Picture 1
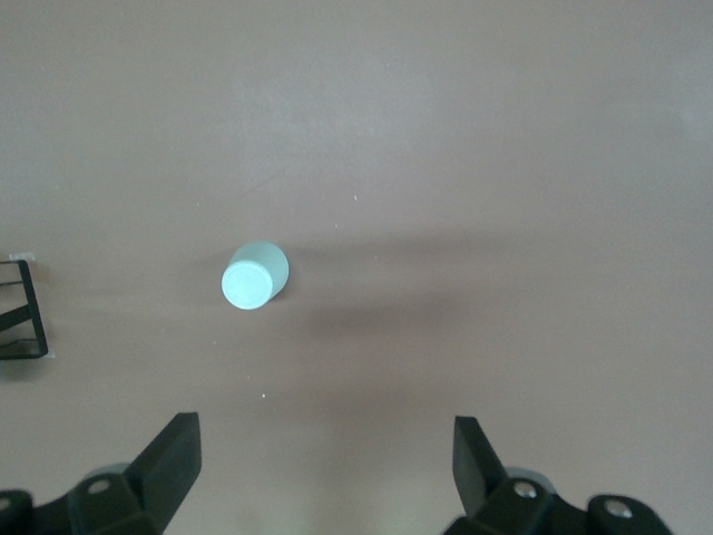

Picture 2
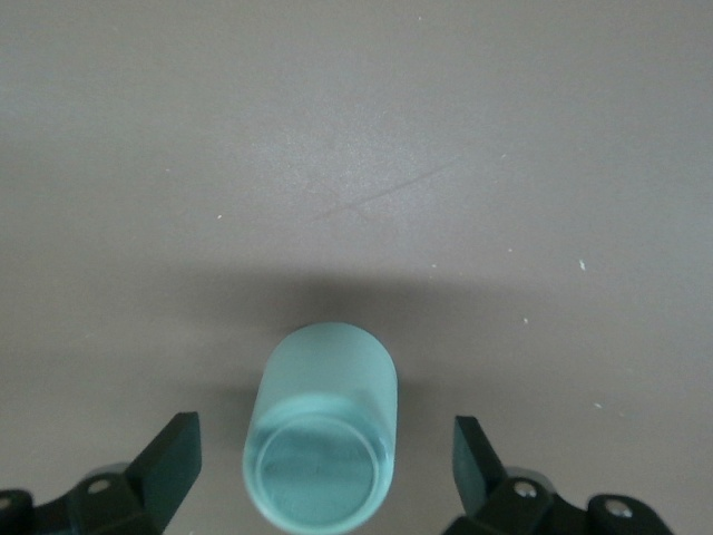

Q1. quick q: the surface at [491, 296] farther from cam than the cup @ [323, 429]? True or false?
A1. true

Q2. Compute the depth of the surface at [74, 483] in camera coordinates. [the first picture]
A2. It's roughly 615 mm from the lens.

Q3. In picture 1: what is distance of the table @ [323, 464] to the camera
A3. 619 mm or so.

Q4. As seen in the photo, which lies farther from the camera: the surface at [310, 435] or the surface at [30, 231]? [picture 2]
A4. The surface at [30, 231] sits farther back.

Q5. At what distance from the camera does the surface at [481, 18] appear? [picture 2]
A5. Maybe 220 mm.

